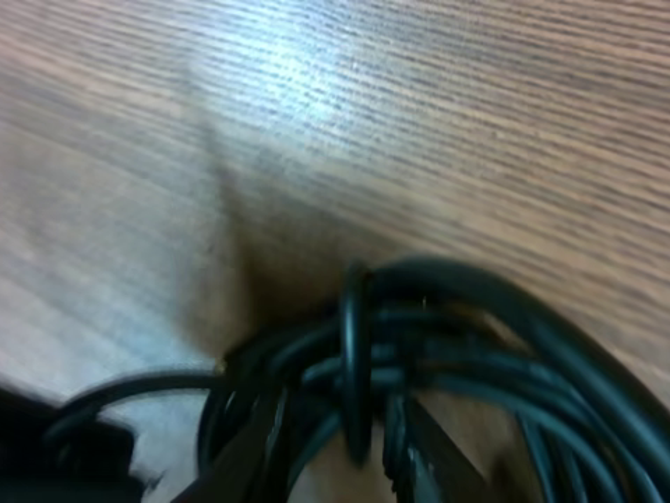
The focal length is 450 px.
Q1. If I'm looking through this camera, how far away is point x=570, y=169? No need to be exact.
A1. about 11 centimeters

Q2. What's the range from the camera to point x=182, y=302? No need to be exact.
A2. about 16 centimeters

Q3. Give me the range from the camera to point x=385, y=331. No need to be exact.
A3. about 12 centimeters

